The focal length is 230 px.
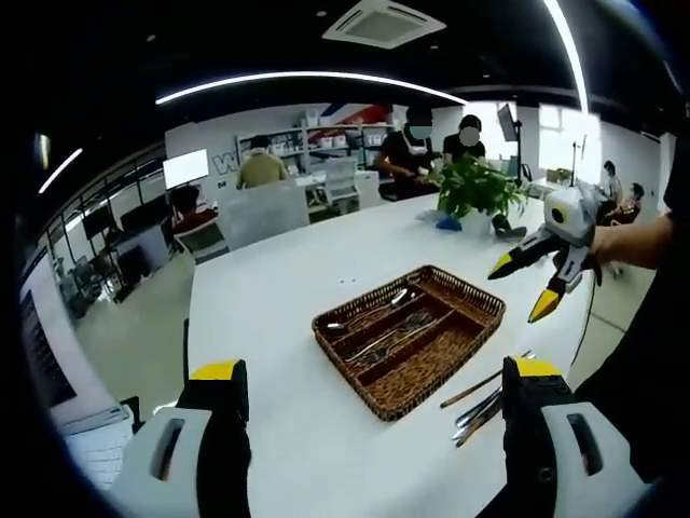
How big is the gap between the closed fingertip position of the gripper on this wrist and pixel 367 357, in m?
0.302

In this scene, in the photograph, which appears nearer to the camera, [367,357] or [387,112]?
[367,357]

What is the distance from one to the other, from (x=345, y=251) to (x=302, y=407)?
58.0 cm

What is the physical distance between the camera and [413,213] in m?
1.191

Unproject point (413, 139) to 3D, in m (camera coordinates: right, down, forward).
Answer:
(0.344, -0.953, 1.516)

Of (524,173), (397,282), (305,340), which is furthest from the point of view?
(524,173)

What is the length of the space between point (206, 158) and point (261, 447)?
3041mm

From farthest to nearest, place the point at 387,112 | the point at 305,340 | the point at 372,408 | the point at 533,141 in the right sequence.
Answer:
the point at 387,112 → the point at 533,141 → the point at 305,340 → the point at 372,408

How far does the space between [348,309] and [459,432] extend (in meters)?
0.336

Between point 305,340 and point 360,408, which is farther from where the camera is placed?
point 305,340

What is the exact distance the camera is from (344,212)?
309.8cm

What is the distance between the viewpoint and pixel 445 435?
0.254 metres

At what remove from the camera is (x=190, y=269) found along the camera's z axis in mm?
2671

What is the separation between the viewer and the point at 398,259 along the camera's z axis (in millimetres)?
739

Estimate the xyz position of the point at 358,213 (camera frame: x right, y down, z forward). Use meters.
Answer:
(-0.052, -0.296, 1.254)

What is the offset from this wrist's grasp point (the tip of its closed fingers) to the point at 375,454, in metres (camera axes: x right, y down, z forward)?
(0.014, 0.214, 0.116)

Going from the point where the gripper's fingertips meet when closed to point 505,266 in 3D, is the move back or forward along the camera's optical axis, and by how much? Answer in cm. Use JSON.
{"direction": "forward", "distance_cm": 14.8}

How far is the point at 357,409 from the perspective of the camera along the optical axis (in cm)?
31.2

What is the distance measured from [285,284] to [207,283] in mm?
345

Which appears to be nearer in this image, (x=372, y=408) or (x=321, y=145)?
(x=372, y=408)

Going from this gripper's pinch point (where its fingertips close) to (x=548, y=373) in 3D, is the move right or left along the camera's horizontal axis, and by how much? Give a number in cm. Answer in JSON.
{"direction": "right", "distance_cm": 8.2}

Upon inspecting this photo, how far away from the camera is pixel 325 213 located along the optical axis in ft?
10.054

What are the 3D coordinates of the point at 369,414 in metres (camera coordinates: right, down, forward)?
(0.002, 0.231, 0.303)

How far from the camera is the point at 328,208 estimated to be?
3.027m

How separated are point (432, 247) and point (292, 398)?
0.664m

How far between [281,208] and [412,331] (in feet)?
3.080

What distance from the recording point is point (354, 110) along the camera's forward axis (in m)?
4.700
